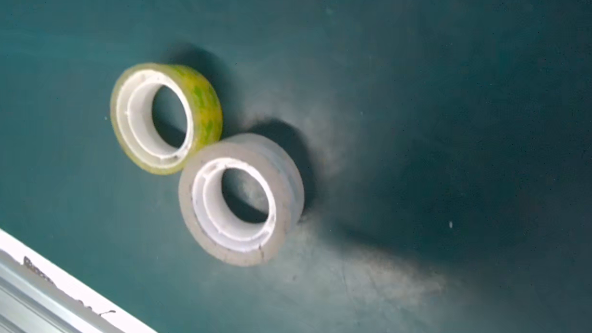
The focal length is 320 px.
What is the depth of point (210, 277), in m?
0.158
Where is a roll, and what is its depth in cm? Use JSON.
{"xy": [155, 155], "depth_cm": 13.3}
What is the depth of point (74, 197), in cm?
17.0
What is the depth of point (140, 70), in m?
0.121
